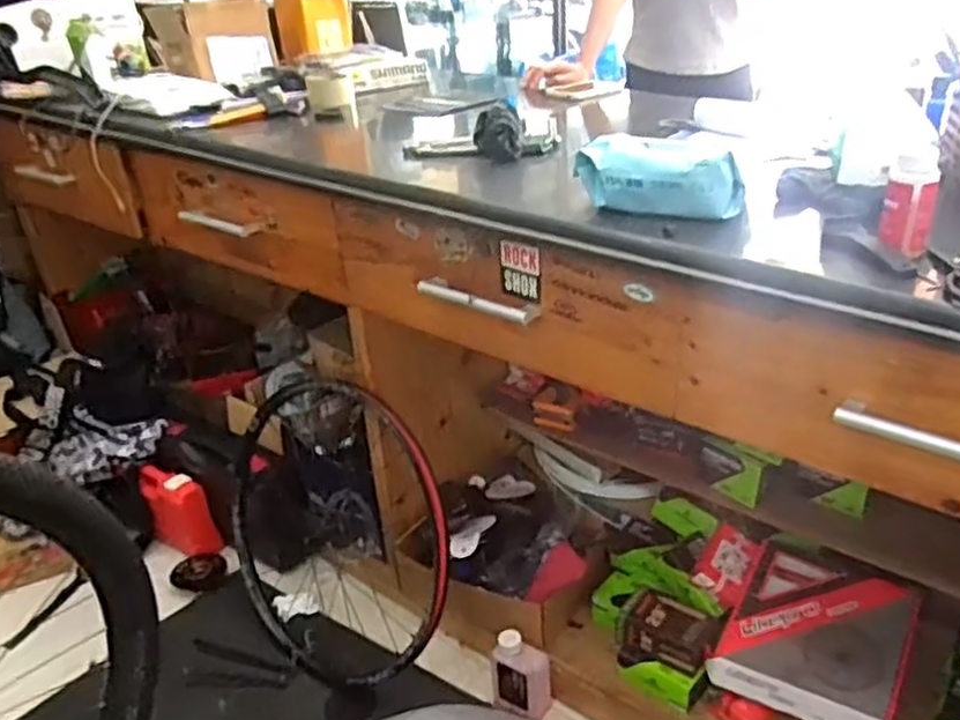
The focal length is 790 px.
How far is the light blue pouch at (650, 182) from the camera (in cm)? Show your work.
Edges: (574, 173), (741, 173)
Actual size ≈ 18.3 cm
Size in the image = 741 − 574 = 167 px
Distance = focal length × actual size ÷ size in the image = 790 × 18.3 ÷ 167 = 86.6 cm
